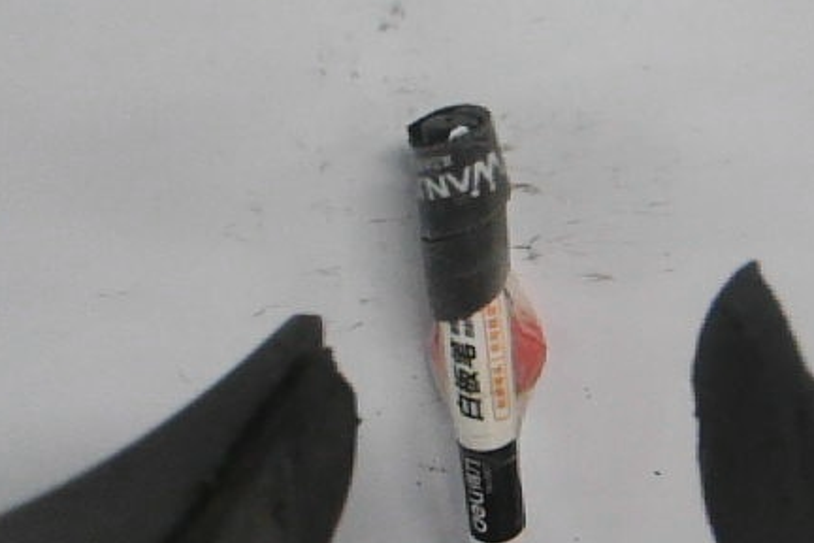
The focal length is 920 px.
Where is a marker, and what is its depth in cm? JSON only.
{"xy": [468, 362], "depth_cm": 21.3}
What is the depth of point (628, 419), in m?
0.250
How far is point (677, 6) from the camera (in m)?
0.211
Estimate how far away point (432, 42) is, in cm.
21.5
